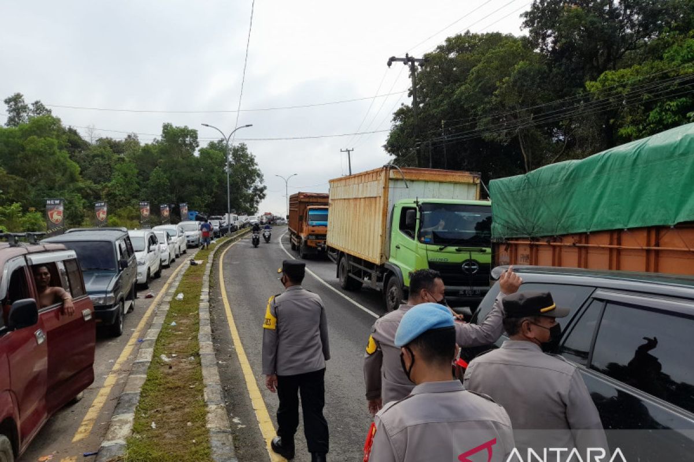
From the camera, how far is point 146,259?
49.0 ft

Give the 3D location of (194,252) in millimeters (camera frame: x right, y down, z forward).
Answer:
(-8530, 1209, 27719)

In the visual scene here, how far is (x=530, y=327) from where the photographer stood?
2387mm

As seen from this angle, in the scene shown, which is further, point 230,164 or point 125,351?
point 230,164

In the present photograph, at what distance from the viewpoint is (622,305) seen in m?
2.65

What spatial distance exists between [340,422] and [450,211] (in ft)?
19.4

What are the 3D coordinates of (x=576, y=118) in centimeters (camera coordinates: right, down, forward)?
(1132, -554, 2448)

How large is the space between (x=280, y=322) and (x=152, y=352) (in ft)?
14.1

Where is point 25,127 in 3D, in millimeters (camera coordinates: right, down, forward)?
(-26848, -8660, 41469)

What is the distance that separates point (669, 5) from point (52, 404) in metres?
26.9

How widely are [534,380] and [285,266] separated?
2381mm

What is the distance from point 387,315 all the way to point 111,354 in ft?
20.7

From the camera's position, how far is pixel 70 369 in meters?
5.00

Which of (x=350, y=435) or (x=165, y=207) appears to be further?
(x=165, y=207)

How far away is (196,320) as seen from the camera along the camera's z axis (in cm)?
1000

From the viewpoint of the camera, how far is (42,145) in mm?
39969

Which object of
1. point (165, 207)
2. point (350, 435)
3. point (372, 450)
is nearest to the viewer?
point (372, 450)

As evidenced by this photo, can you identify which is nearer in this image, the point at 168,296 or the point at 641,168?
the point at 641,168

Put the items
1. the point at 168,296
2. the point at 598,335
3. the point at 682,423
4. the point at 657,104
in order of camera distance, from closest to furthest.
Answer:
1. the point at 682,423
2. the point at 598,335
3. the point at 168,296
4. the point at 657,104

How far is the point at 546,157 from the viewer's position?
29.8m

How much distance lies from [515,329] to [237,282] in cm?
1483

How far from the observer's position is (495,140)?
104ft

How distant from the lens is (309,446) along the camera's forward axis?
404 centimetres
